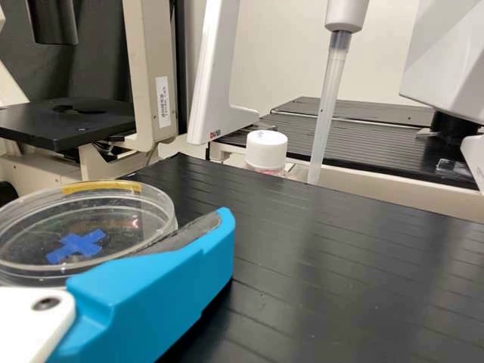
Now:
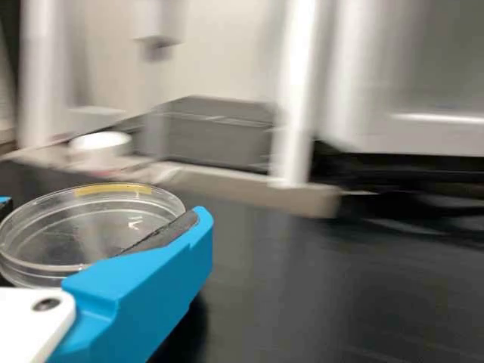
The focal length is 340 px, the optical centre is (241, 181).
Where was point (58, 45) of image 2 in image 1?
[221, 42]
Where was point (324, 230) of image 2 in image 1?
out of view
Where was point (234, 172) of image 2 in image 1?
[411, 177]
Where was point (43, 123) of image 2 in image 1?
[203, 119]
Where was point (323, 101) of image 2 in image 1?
out of view
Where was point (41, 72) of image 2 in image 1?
[205, 68]
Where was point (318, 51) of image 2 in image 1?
out of view
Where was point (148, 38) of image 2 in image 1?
[337, 26]
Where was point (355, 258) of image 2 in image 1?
out of view
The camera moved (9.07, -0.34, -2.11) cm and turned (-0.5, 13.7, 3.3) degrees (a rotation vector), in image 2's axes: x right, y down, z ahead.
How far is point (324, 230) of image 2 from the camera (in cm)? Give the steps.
In image 1: out of view, so can't triangulate
Estimated depth ~ 26.2 cm
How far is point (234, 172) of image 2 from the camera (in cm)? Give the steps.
In image 1: (411, 177)
Lens distortion: small
With the camera's turn undone = (411, 177) rotated by (0.5, -13.7, -3.3) degrees = (318, 168)
Shift in x = 318 - 234 = 84 px
Pixels from centre = 318 - 241 = 77 px
Depth = (focal length * move right - pixels from centre * move ahead) / shift = (340 * 9.07 - 77 * (-2.11)) / 84 = (3083.8 - (-162.47)) / 84 = 3246.27 / 84 = 38.6 cm
